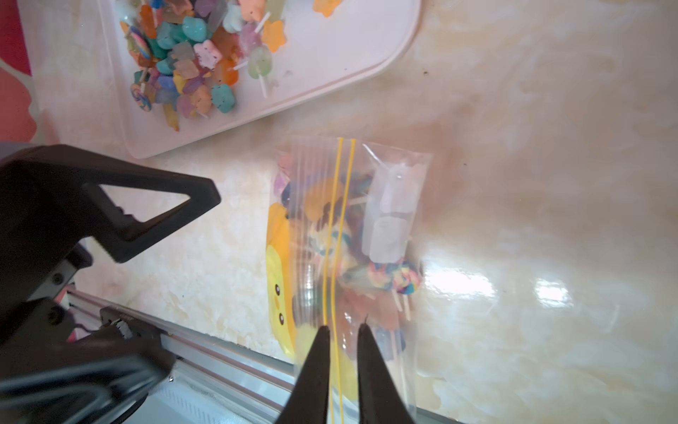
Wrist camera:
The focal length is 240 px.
**Question:** Along the gripper's forward direction, how far do the fingertips have left to the white tray at (340, 49)? (Unit: inches) Tell me briefly.
**Answer:** It's 5.4 inches.

**Question:** What two moves in the plane perpendicular to the gripper's axis would put the TCP in line with the white tray at (340, 49)? (Unit: inches) Tell me briefly.
**Answer:** That's 0.1 inches left and 4.1 inches up.

